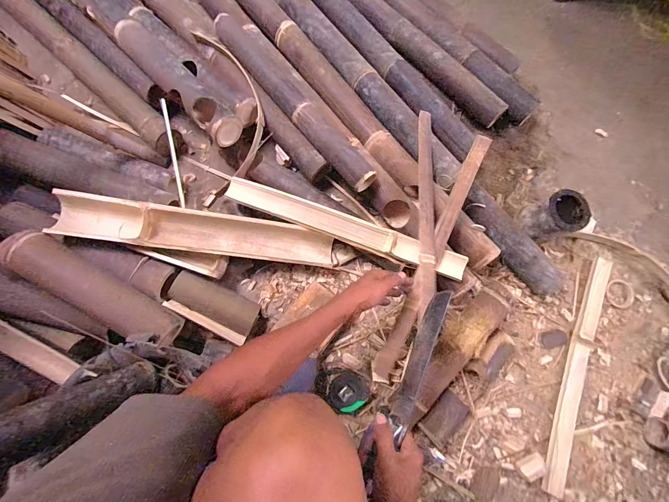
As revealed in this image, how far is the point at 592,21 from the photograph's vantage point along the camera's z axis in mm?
1017

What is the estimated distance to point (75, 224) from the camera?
0.597 metres

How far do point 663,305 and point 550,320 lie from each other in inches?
12.25

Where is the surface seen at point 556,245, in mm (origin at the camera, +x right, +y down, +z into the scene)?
(581, -15, 805)

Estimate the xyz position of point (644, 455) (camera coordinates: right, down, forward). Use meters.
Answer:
(0.691, 0.457, 0.685)

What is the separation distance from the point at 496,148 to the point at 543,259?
1.146 feet

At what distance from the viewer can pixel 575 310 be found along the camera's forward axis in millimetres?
754

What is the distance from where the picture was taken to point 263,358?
41.9 cm

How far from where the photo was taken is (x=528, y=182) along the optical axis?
850 mm

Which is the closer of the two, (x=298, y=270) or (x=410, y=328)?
(x=410, y=328)

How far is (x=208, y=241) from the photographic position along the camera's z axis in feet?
2.268

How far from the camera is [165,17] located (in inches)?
31.62

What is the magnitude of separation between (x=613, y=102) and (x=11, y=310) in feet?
5.260

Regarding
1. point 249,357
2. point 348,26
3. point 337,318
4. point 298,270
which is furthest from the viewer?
point 348,26

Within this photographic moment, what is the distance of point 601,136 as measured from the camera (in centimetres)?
90.9

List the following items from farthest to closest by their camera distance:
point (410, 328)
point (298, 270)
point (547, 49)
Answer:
point (547, 49), point (298, 270), point (410, 328)

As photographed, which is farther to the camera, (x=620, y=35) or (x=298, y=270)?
(x=620, y=35)

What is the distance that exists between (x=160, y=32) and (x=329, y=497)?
980mm

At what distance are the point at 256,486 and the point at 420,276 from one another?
0.504 m

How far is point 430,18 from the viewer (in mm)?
880

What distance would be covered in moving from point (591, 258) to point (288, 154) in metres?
0.814

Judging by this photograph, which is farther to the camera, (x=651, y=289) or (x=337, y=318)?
(x=651, y=289)

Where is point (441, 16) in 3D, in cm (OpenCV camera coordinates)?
(31.0, -67.7, 88.7)
